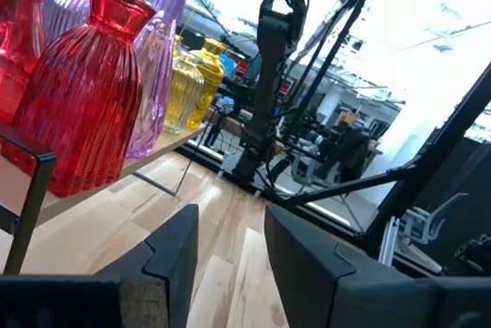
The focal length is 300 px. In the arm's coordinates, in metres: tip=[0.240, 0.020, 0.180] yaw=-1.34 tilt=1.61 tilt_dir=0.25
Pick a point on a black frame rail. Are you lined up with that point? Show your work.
Black frame rail: pixel (18, 224)
Where the gripper would land, going straight down: below the picture
Error right in the picture ≈ -0.083 m
Error up in the picture ≈ 0.022 m
Picture right, in the arm's axes = (cos(yaw), sin(yaw)) = (cos(-1.34), sin(-1.34)) = (0.229, -0.973)
Picture up, in the arm's axes = (-sin(yaw), cos(yaw)) = (0.973, 0.229)
Move = error right · picture right + error up · picture up = -0.083 · (0.229, -0.973) + 0.022 · (0.973, 0.229) = (0.002, 0.086) m
Goal = tip + move = (0.240, 0.020) + (0.002, 0.086) = (0.242, 0.106) m
Length of the move = √(0.002² + 0.086²) = 0.086 m
Lined up (within 0.02 m)? 0.086 ≥ 0.02, so no
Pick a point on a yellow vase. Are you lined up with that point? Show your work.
Yellow vase: pixel (210, 66)
Where the gripper would land, going straight down: below the picture
Error right in the picture ≈ -0.034 m
Error up in the picture ≈ 0.315 m
Picture right, in the arm's axes = (cos(yaw), sin(yaw)) = (cos(-1.34), sin(-1.34)) = (0.229, -0.973)
Picture up, in the arm's axes = (-sin(yaw), cos(yaw)) = (0.973, 0.229)
Move = error right · picture right + error up · picture up = -0.034 · (0.229, -0.973) + 0.315 · (0.973, 0.229) = (0.299, 0.105) m
Goal = tip + move = (0.240, 0.020) + (0.299, 0.105) = (0.539, 0.125) m
Length of the move = √(0.299² + 0.105²) = 0.317 m
Lined up (within 0.02 m)? 0.317 ≥ 0.02, so no
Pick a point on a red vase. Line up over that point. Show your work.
Red vase: pixel (81, 101)
Where the gripper would land, going straight down: below the picture
Error right in the picture ≈ -0.087 m
Error up in the picture ≈ 0.059 m
Picture right, in the arm's axes = (cos(yaw), sin(yaw)) = (cos(-1.34), sin(-1.34)) = (0.229, -0.973)
Picture up, in the arm's axes = (-sin(yaw), cos(yaw)) = (0.973, 0.229)
Move = error right · picture right + error up · picture up = -0.087 · (0.229, -0.973) + 0.059 · (0.973, 0.229) = (0.037, 0.098) m
Goal = tip + move = (0.240, 0.020) + (0.037, 0.098) = (0.277, 0.118) m
Length of the move = √(0.037² + 0.098²) = 0.105 m
Lined up before the move (within 0.02 m)? 0.105 ≥ 0.02, so no
